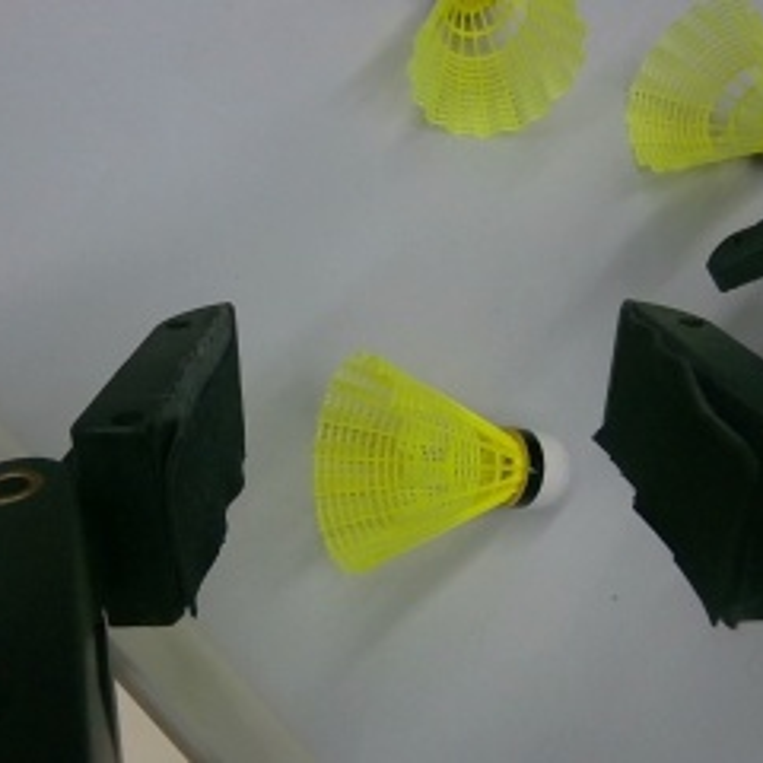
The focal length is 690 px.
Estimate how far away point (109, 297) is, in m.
0.238
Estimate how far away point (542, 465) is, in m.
0.219
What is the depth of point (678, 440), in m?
0.089
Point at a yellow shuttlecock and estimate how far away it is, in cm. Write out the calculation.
Position in the image: (497, 55)
Opposite edges: (411, 68), (577, 68)
Size in the image = 577 − 411 = 166 px
Physical size ≈ 6.3 cm
Depth = focal length × physical size / size in the image = 690 × 6.3 / 166 = 26.2 cm
